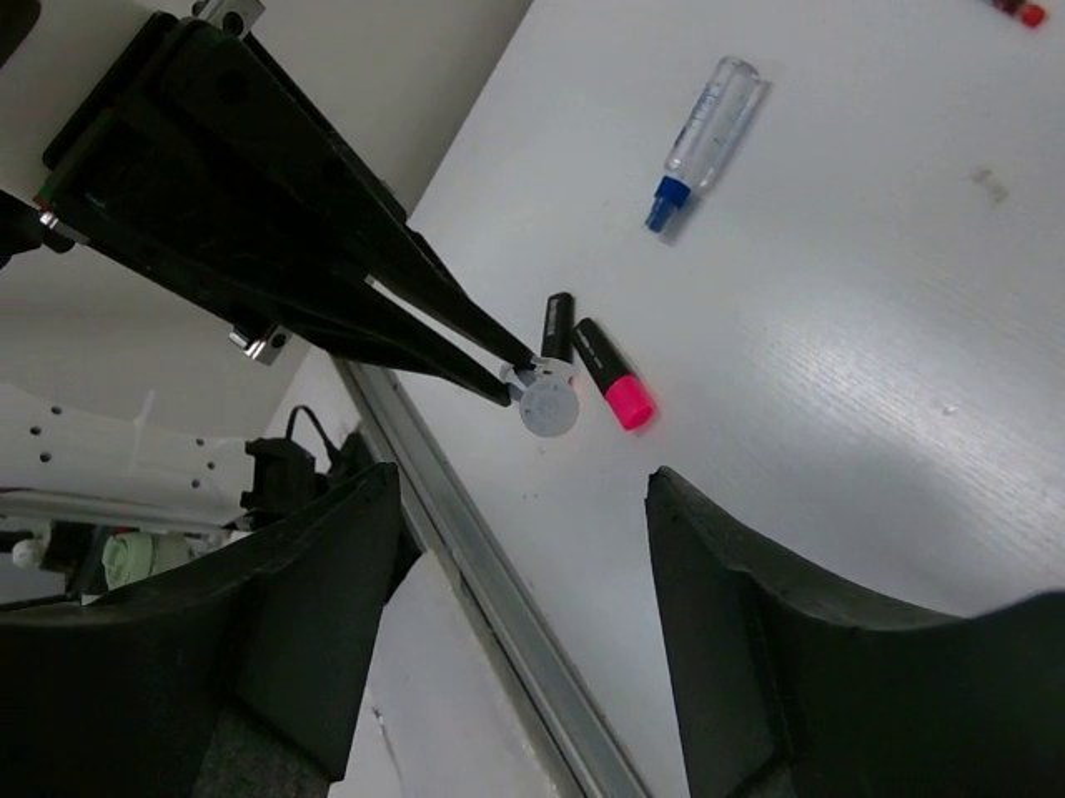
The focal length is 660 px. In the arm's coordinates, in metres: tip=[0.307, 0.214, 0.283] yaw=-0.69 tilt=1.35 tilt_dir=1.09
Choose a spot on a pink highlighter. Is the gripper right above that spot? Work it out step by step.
Pink highlighter: at (623, 389)
Spot straight below the gripper: (897, 581)
Gap right in the image ≈ -0.151 m
Gap up in the image ≈ 0.142 m
Image right, in the arm's axes = (cos(yaw), sin(yaw)) = (cos(-0.69), sin(-0.69)) = (0.771, -0.637)
Image up, in the arm's axes = (-sin(yaw), cos(yaw)) = (0.637, 0.771)
Move = gap right × image right + gap up × image up = -0.151 × (0.771, -0.637) + 0.142 × (0.637, 0.771) = (-0.026, 0.206) m
Target = tip + move = (0.307, 0.214) + (-0.026, 0.206) = (0.281, 0.420) m
Distance to move = √((-0.026)² + 0.206²) = 0.208 m
Lined up (within 0.02 m)? 0.208 ≥ 0.02, so no
